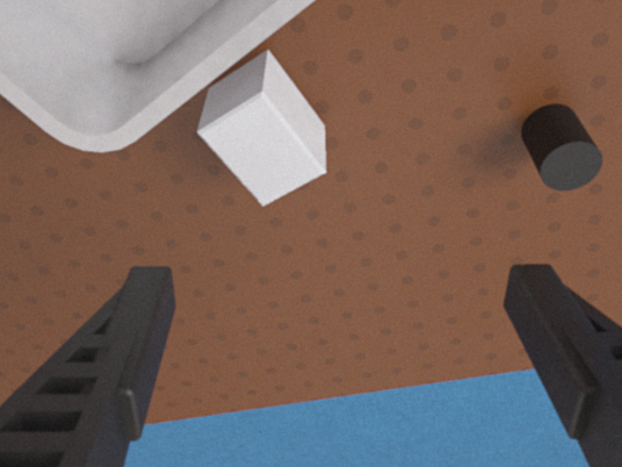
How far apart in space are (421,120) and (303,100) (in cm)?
4.3

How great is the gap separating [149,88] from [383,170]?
0.096m

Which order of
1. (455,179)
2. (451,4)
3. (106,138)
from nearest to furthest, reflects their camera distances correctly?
(106,138) → (451,4) → (455,179)

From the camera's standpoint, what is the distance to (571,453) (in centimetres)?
149.1

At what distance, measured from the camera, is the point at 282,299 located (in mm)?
279

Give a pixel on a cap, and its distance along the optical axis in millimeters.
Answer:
(561, 148), 198 millimeters

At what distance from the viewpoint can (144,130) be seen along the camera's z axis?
16.7cm

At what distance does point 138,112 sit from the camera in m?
0.164

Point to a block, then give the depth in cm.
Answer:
(264, 129), 18.7 cm

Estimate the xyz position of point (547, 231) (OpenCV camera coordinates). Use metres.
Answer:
(0.095, -0.001, 0.253)

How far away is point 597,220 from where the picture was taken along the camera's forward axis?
249 mm

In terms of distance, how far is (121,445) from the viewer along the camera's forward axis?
99mm

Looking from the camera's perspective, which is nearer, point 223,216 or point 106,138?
point 106,138

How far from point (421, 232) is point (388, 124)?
0.175 feet

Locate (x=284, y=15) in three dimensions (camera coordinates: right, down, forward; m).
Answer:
(-0.006, -0.052, 0.146)

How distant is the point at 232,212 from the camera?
24.7 cm

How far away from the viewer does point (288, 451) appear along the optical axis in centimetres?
149.7

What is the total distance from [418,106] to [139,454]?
4.910 ft
